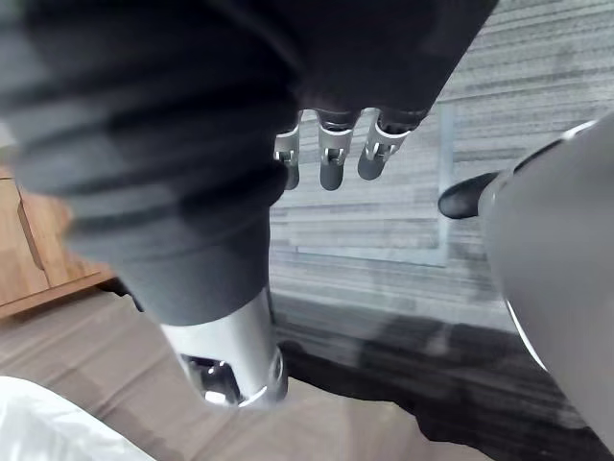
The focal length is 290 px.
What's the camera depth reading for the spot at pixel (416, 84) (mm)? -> approx. 91 millimetres
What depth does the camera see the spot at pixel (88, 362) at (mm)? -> approx. 777 millimetres
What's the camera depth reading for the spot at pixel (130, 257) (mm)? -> approx. 53 millimetres
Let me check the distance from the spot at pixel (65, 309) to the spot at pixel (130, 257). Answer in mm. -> approx. 1178 millimetres
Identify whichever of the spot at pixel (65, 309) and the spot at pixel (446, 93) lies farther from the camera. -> the spot at pixel (65, 309)
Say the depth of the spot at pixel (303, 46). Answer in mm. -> approx. 60 millimetres
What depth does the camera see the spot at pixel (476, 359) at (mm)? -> approx. 576 millimetres
